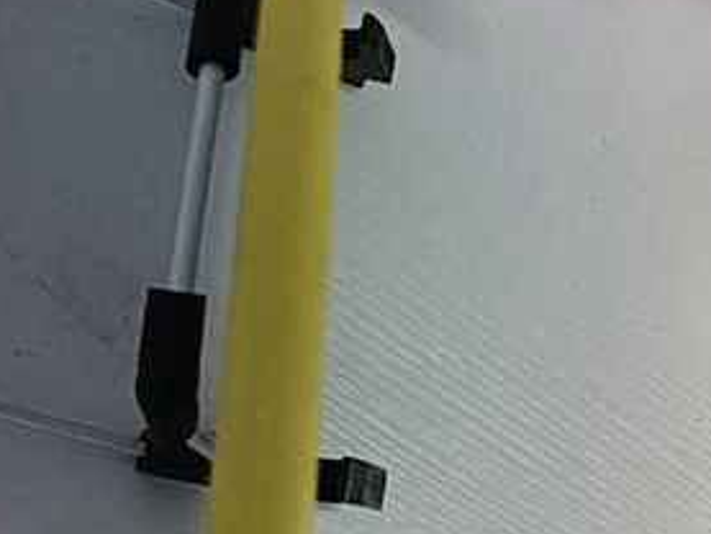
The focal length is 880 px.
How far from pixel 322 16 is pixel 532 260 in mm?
300

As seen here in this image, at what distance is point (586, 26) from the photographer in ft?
1.397

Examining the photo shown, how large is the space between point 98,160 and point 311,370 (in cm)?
22.5

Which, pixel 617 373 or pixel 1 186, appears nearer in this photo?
pixel 1 186

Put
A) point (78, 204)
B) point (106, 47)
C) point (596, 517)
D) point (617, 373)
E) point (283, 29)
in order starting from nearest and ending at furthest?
point (283, 29) < point (78, 204) < point (106, 47) < point (596, 517) < point (617, 373)

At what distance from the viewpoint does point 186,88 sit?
28.9 cm

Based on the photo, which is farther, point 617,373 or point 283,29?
point 617,373

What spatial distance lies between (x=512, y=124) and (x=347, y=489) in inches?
7.53

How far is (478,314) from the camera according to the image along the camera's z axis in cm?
32.9

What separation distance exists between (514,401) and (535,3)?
199mm

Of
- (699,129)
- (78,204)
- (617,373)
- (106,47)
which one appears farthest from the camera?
(699,129)

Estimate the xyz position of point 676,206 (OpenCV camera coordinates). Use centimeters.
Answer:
(16.1, -2.8, 41.7)

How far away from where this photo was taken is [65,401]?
0.239 m

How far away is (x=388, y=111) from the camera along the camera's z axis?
0.337 metres

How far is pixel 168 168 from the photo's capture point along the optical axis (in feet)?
0.907

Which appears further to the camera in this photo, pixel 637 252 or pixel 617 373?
pixel 637 252

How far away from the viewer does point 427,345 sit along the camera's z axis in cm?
31.4

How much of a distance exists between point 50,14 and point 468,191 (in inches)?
6.83

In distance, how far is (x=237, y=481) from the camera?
5.6 centimetres

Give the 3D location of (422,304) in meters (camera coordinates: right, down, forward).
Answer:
(0.024, 0.014, 0.317)

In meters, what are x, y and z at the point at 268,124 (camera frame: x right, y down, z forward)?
(-0.006, -0.010, 0.060)

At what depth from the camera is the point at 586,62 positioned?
41.5 cm
